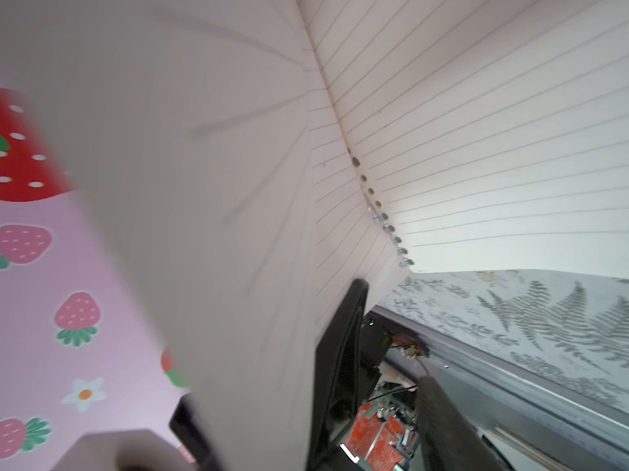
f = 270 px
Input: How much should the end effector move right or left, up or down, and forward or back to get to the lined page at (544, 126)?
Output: That's 8 cm to the right, 8 cm up and 6 cm forward.
